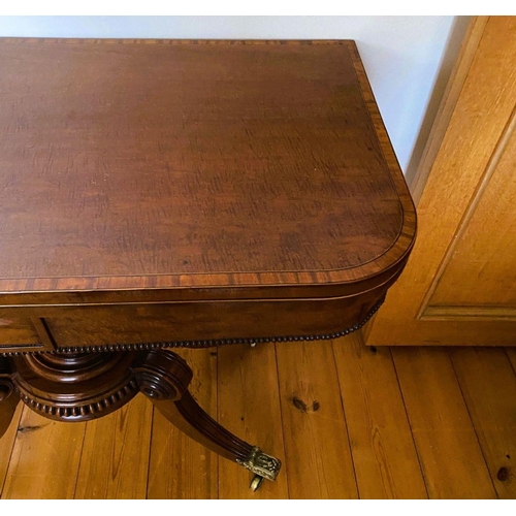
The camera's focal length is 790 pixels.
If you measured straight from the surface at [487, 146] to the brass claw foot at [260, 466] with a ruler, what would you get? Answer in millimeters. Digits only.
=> 592
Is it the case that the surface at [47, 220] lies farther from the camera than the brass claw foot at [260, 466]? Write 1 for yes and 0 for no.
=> 0
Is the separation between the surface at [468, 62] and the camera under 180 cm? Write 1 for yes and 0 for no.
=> 1
